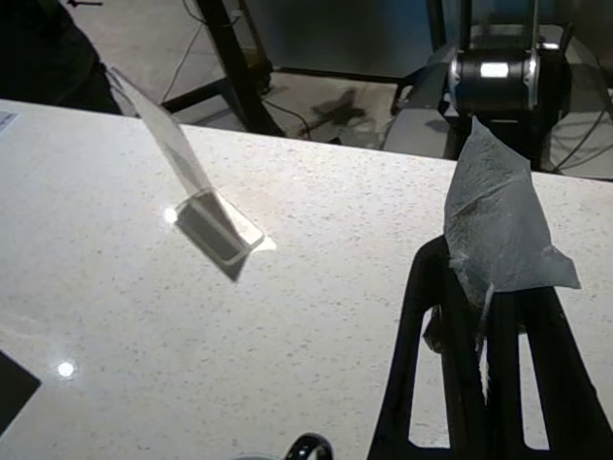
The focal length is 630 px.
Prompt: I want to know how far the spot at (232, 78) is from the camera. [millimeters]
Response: Approximately 1877 mm.

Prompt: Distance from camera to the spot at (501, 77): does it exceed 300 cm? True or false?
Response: false

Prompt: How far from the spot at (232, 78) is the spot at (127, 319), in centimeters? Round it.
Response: Close to 138 cm.

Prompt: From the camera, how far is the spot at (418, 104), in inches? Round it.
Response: The spot at (418, 104) sits about 64 in away.

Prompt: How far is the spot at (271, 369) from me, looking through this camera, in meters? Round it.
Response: 0.52 m or so.

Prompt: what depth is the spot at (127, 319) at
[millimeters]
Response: 596 mm or so.

